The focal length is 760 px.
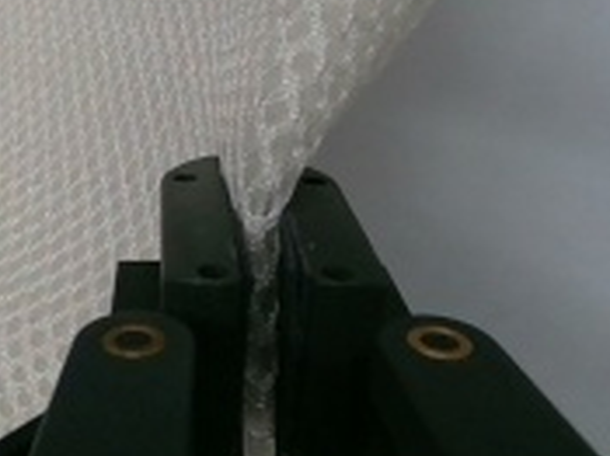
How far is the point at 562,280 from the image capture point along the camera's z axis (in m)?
0.131

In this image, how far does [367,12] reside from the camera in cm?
9.9

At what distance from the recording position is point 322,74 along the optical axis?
0.098m

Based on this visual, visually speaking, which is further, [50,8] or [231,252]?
[50,8]

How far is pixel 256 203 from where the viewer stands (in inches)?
3.81

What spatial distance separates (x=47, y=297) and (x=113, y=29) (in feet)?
0.199

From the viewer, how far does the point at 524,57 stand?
0.146 metres

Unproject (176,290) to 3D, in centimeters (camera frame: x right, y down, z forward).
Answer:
(-1.4, 0.7, 7.8)

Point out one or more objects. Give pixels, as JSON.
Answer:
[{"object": "mesh", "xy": [15, 92]}]

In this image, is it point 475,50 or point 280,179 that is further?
point 475,50

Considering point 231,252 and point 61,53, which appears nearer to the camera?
point 231,252

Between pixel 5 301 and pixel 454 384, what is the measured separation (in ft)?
0.324

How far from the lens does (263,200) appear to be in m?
0.097

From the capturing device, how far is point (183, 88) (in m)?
0.146

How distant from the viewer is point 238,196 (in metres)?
0.098

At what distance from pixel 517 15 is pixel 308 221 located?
81mm

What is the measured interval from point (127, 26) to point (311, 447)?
10.7 cm

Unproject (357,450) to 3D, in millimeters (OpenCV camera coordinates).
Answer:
(5, 23, 82)
